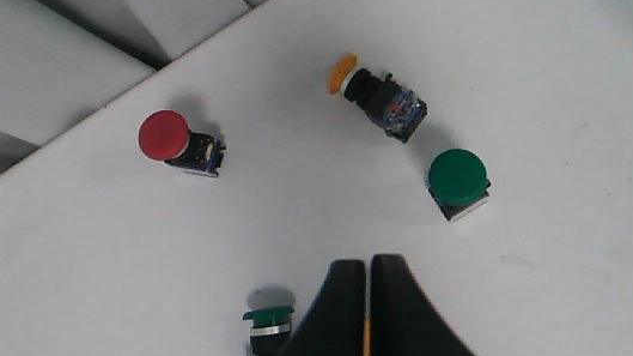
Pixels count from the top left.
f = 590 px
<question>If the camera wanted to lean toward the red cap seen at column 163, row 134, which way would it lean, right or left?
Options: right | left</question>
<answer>left</answer>
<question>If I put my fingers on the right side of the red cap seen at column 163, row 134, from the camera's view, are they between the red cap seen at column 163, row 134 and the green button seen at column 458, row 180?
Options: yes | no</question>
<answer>yes</answer>
